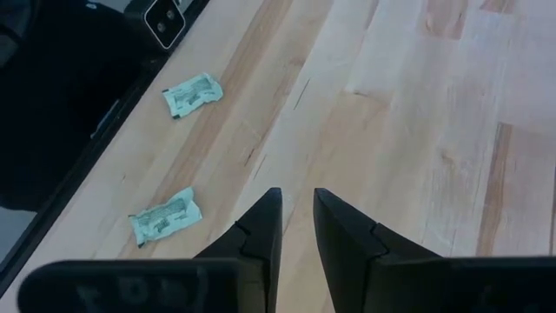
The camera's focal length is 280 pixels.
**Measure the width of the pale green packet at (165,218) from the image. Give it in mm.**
Roughly 25 mm.

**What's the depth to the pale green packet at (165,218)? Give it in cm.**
22.4 cm, roughly.

